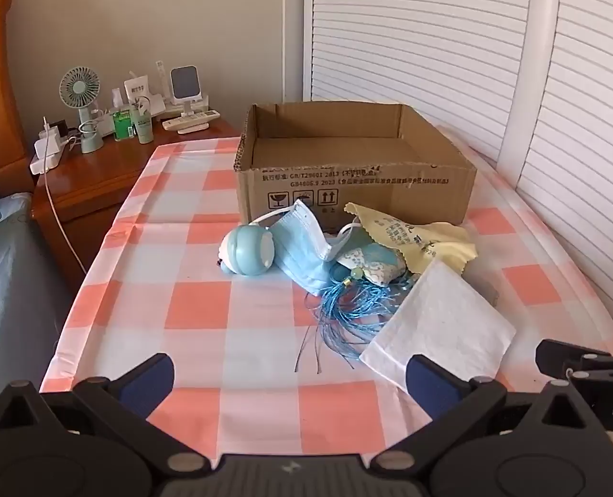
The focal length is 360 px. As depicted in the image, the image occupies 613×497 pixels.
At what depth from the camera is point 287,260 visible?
0.319 m

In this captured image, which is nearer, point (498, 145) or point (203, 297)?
point (203, 297)

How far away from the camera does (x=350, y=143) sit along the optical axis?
0.536 meters

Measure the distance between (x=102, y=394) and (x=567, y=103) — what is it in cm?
58.3

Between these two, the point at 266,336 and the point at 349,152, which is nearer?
the point at 266,336

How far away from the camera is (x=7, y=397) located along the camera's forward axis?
0.058 metres

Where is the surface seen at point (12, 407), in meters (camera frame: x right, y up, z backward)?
(-0.071, -0.037, -0.057)

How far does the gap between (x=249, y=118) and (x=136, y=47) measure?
0.631m

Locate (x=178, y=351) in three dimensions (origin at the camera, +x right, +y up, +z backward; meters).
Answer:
(-0.100, -0.080, -0.259)

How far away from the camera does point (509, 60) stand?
0.469 meters

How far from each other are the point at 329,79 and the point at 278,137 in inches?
21.08

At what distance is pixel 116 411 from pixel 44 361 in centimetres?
56.8

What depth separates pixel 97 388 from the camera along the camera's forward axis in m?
0.075

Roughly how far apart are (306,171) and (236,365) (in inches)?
7.18

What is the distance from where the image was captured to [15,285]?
0.437 meters

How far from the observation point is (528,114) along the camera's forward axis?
44.7 centimetres

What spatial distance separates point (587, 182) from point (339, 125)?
397 millimetres

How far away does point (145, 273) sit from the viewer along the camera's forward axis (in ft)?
1.066

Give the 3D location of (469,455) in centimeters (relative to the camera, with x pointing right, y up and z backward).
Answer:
(3.1, -3.8, -5.3)

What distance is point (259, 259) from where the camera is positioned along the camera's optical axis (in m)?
0.303

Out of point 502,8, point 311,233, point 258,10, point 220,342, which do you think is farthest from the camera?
point 258,10

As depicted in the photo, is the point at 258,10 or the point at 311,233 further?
the point at 258,10

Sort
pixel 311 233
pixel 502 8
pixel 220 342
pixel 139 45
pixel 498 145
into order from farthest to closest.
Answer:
pixel 139 45 > pixel 498 145 > pixel 502 8 > pixel 311 233 > pixel 220 342
